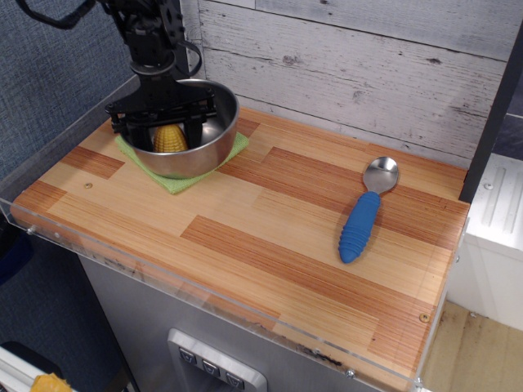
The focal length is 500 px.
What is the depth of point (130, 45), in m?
0.412
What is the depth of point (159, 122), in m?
0.483
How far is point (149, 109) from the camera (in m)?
0.459
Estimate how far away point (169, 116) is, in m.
0.480
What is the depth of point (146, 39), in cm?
40.5
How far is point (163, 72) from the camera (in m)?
0.425
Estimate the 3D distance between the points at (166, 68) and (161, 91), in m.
0.028
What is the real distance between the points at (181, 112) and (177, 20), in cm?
9.2
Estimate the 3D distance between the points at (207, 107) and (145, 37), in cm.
10.1
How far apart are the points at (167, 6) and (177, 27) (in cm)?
3.4
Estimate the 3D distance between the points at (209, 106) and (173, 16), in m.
0.100
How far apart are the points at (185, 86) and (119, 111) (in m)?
0.067
